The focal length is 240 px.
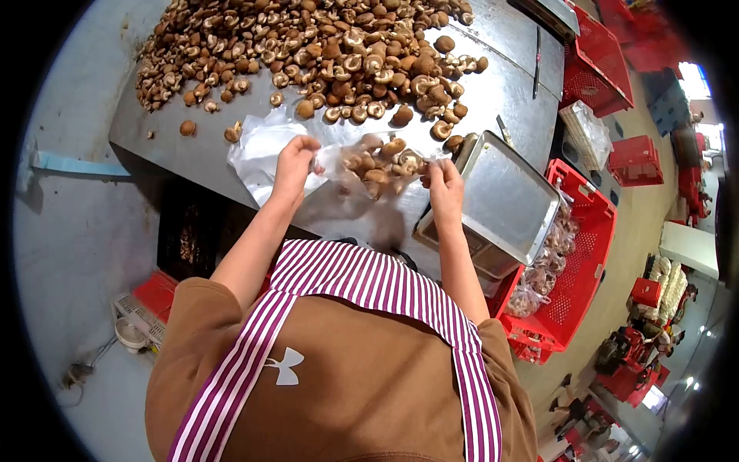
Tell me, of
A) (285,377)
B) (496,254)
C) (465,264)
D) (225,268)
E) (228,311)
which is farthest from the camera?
(496,254)

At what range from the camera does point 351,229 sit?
24.82 inches

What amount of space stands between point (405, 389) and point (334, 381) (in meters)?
0.061

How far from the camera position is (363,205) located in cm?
61.9

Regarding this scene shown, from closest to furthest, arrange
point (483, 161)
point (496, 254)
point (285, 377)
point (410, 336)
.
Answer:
point (285, 377)
point (410, 336)
point (483, 161)
point (496, 254)

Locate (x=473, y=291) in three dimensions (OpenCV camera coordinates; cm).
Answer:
(17.5, 10.8, 38.4)

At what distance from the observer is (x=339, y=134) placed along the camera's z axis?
579 mm

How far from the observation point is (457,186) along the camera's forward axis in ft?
1.277

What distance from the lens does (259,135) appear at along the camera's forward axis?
52.2 cm

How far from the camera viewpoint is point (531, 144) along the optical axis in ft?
2.005

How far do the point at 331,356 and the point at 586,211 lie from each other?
113.8 cm

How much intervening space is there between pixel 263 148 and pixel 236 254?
31.3 cm

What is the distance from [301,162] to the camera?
35.9 centimetres

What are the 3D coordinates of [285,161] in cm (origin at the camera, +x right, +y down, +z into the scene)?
(-14.4, -11.1, 35.2)

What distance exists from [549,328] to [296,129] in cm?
112.9

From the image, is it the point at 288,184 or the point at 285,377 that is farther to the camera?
the point at 288,184

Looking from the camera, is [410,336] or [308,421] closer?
[308,421]

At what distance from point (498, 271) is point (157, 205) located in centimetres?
184.6

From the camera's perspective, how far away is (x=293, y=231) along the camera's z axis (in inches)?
23.21

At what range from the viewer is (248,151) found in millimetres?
521

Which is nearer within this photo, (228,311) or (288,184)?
(228,311)

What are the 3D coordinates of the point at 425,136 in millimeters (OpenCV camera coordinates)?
(134, -253, 592)

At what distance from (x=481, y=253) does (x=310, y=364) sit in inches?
21.73
